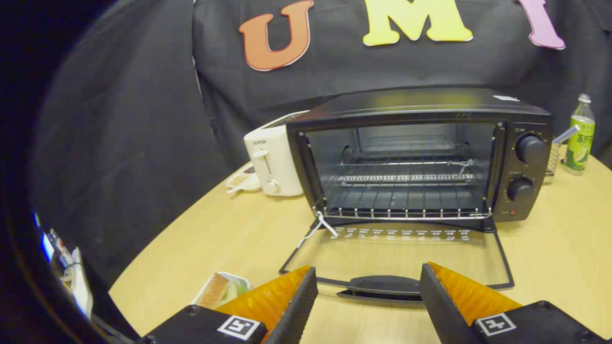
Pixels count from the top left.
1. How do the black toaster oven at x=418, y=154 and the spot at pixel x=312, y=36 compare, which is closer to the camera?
The black toaster oven at x=418, y=154
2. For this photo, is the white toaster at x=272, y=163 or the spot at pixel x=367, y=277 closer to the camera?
The spot at pixel x=367, y=277
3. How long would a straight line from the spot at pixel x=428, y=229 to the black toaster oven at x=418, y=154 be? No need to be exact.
Around 24 cm
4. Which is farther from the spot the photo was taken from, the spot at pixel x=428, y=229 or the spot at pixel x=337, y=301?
The spot at pixel x=428, y=229
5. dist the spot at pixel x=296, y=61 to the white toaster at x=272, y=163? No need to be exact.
Around 45 cm
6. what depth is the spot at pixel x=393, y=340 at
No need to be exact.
Around 14 cm
